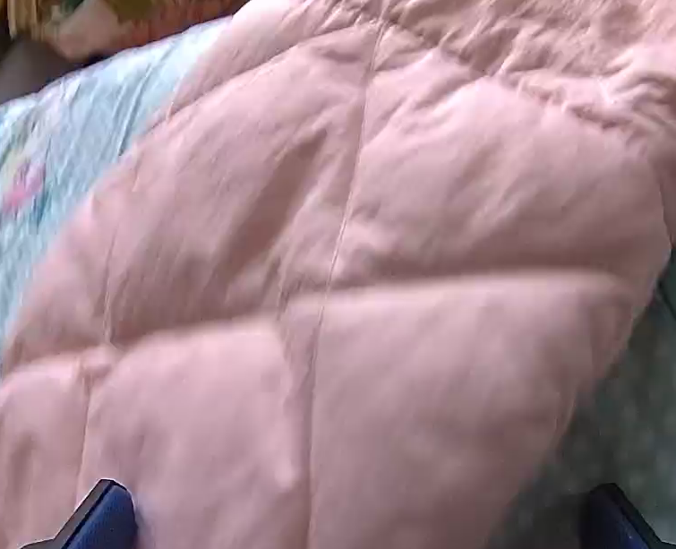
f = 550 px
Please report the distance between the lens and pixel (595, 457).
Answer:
3.7 inches.
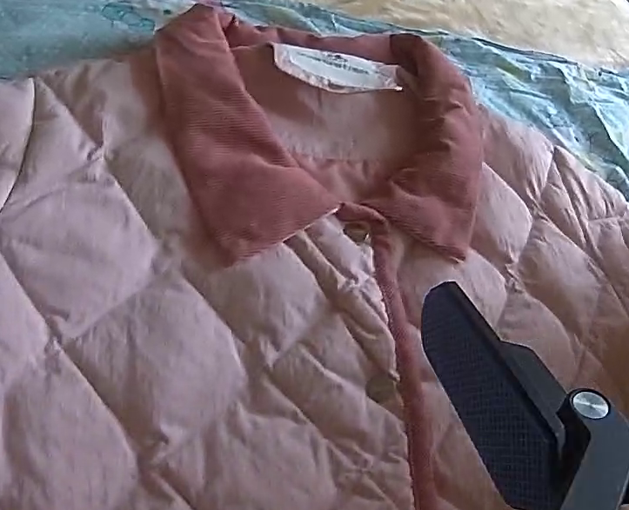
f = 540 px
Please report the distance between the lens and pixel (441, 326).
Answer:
4.5 inches.
